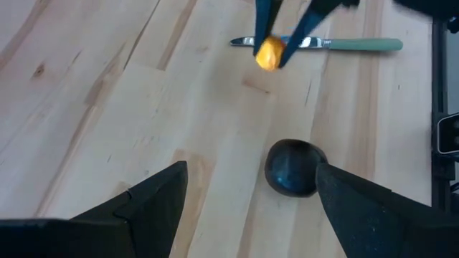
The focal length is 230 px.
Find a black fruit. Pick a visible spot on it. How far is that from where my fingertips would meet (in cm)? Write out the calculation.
Where the fingertips would meet: at (252, 171), depth: about 11.0 cm
Black fruit: at (292, 167), depth: about 19.6 cm
Ahead = object depth - fingertip depth = 19.6 - 11.0 = 8.6 cm
Right of the fingertips: about 4.1 cm
Down from the fingertips: about 1.1 cm
Distance = sqrt(ahead^2 + right^2 + down^2) = sqrt(8.6^2 + 4.1^2 + 1.1^2) = 9.6 cm
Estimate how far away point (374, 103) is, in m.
0.276
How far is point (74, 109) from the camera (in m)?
0.241
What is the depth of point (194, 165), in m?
0.235
